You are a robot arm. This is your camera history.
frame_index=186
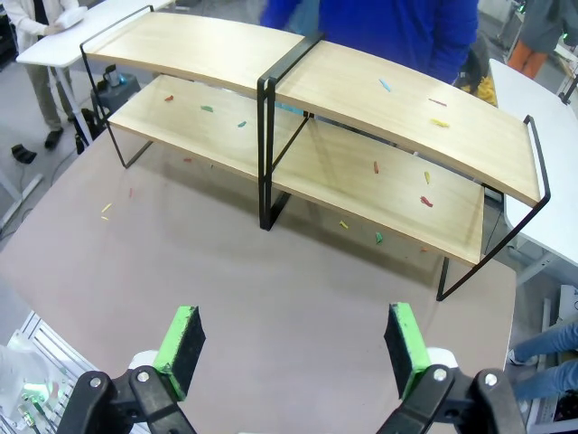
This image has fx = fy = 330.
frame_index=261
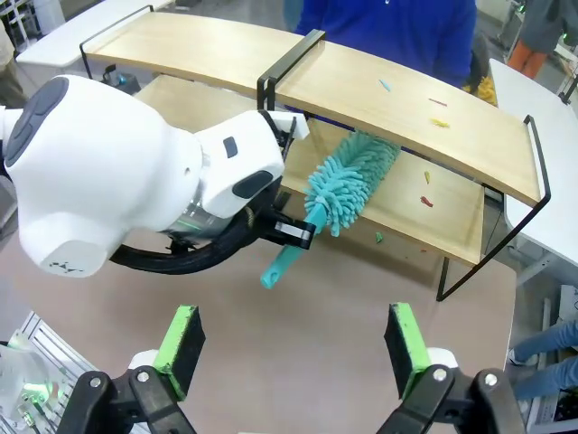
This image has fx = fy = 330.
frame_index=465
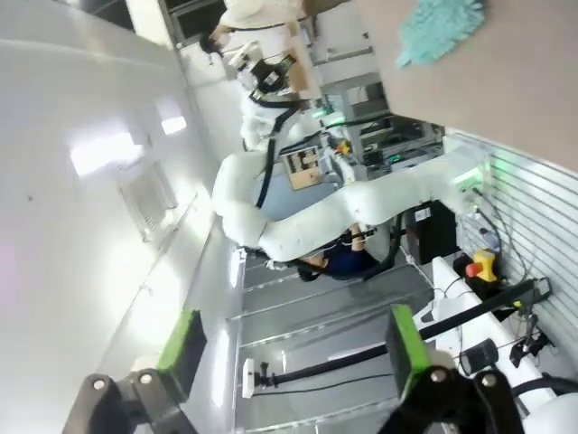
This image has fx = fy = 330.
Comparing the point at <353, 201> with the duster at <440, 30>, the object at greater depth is the point at <353, 201>.
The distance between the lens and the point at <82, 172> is 233.4 cm.
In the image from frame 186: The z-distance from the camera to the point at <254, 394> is 51.6 cm.
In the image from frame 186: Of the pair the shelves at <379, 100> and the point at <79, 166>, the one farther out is the point at <79, 166>.
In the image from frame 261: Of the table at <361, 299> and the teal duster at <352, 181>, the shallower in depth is the teal duster.
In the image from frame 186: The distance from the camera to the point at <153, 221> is 69.0 cm.
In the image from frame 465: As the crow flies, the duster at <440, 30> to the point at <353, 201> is 45.8 cm.
